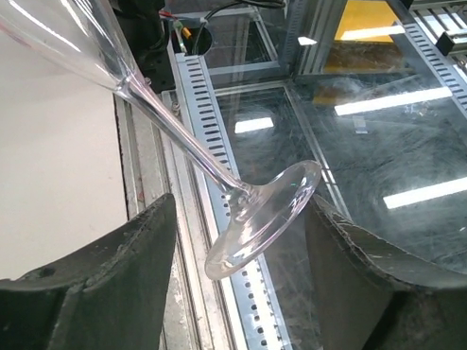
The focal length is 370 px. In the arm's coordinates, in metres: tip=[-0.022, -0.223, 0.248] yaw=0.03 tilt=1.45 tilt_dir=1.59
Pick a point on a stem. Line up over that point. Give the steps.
Stem: at (135, 90)
Spot straight below the gripper: (222, 313)
Gap right in the picture ≈ -0.044 m
Gap up in the picture ≈ 0.038 m
Picture right, in the arm's axes = (cos(yaw), sin(yaw)) = (cos(0.03), sin(0.03)) = (1.000, 0.030)
Picture up, in the arm's axes = (-sin(yaw), cos(yaw)) = (-0.030, 1.000)
Move = gap right · picture right + gap up · picture up = -0.044 · (1.000, 0.030) + 0.038 · (-0.030, 1.000) = (-0.045, 0.037) m
Target = tip + move = (-0.022, -0.223) + (-0.045, 0.037) = (-0.067, -0.186) m
Distance to move = √((-0.045)² + 0.037²) = 0.058 m
Lined up before moving (within 0.02 m)? 0.058 ≥ 0.02, so no
